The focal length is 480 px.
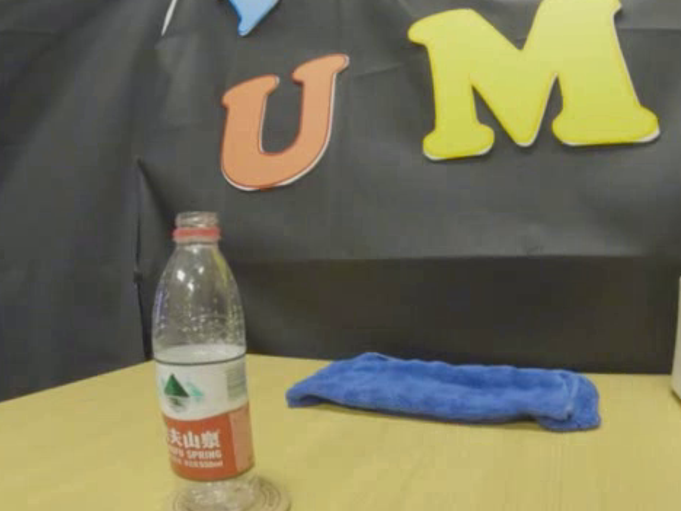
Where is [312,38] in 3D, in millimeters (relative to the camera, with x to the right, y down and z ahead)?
(-65, -547, 919)

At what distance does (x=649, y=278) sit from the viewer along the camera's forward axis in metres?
0.508

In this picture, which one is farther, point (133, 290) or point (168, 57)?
point (168, 57)

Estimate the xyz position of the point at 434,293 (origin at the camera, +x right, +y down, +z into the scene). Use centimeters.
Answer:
(14.2, 6.3, 68.7)

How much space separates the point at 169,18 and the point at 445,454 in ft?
5.311

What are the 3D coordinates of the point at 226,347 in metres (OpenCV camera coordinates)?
(-0.069, 0.061, 0.267)

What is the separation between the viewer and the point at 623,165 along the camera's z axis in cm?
53.5

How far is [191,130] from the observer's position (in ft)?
3.586

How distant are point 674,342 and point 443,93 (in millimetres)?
555

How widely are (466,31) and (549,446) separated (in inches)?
28.55

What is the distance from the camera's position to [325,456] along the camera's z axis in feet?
1.212

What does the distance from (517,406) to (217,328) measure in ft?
1.062

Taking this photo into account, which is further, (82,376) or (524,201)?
(82,376)

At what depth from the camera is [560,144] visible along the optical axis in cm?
59.4

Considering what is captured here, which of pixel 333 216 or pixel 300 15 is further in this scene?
pixel 300 15

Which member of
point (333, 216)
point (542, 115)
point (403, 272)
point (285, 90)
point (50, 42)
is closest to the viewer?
point (542, 115)

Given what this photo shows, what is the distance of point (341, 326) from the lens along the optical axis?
2.552 feet

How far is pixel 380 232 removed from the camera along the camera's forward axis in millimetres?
750

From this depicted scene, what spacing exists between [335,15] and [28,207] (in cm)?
89.0

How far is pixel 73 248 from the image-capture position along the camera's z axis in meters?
1.043

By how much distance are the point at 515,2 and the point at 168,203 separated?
35.59 inches

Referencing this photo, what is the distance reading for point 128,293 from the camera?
110.6 centimetres

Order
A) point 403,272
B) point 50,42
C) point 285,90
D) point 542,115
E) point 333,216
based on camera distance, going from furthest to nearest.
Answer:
point 50,42 → point 285,90 → point 333,216 → point 403,272 → point 542,115
